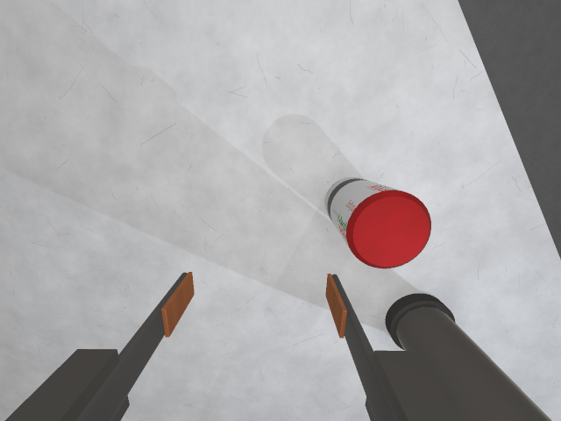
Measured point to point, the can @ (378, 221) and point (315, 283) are 18.3 cm apart.
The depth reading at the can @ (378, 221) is 16.6 cm.
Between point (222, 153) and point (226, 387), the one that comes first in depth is point (222, 153).
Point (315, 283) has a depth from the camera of 31.8 cm.
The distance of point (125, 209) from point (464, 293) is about 49.9 cm.
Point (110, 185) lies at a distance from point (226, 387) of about 37.8 cm.
